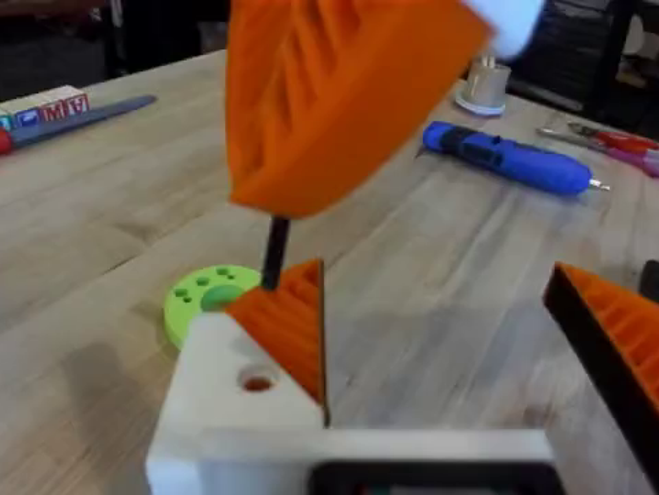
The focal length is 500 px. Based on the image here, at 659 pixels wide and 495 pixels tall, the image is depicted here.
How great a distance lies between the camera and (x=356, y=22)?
3.44 inches

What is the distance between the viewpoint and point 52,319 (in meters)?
0.354

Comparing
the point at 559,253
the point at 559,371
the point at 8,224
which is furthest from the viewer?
the point at 559,253

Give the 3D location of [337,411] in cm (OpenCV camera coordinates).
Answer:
(0.5, 10.8, 32.9)

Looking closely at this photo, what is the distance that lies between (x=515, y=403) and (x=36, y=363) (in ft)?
1.076

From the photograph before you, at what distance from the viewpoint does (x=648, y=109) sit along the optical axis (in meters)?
1.750

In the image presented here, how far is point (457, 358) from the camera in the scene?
15.09 inches

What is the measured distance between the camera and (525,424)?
344 millimetres

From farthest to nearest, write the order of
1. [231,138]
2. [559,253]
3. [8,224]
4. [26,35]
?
1. [26,35]
2. [559,253]
3. [8,224]
4. [231,138]

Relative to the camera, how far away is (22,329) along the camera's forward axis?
0.344 m

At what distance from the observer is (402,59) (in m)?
0.082

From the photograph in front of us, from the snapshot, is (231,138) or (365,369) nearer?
(231,138)

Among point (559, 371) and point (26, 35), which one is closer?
point (559, 371)

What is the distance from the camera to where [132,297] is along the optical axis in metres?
0.382

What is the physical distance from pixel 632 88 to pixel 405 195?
1660 mm

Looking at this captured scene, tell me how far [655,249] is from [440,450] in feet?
1.795

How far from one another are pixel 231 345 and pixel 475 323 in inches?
11.72

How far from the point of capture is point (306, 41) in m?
0.097

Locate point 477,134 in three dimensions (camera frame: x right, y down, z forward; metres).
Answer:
(0.186, -0.143, 0.637)

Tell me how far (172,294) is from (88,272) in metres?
0.086

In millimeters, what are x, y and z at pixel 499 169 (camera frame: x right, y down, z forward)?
(210, -96, 627)

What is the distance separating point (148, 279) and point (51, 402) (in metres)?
0.121

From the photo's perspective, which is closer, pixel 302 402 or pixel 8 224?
pixel 302 402
